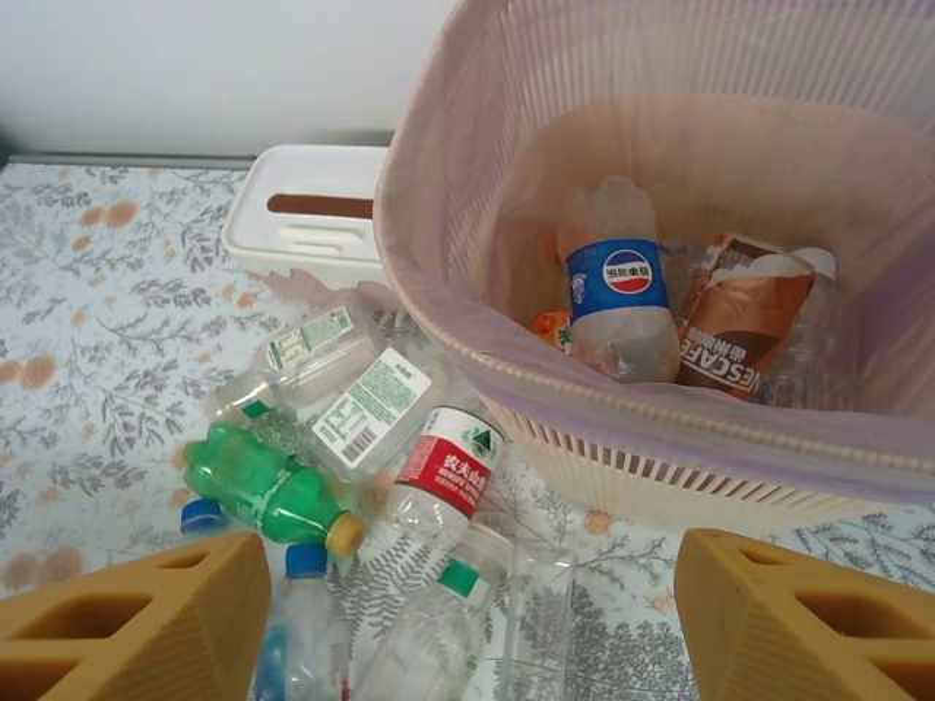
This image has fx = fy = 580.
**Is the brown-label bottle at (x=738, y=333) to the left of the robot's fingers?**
No.

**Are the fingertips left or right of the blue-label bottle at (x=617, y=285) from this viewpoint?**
Left.

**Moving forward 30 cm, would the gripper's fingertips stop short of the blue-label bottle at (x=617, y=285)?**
No.

